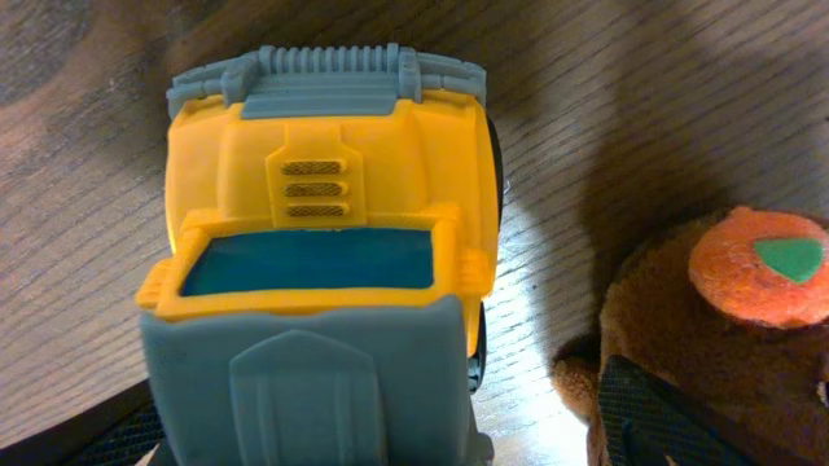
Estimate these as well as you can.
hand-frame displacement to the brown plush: 2.6 inches right; 0.5 inches up; 0.4 inches back
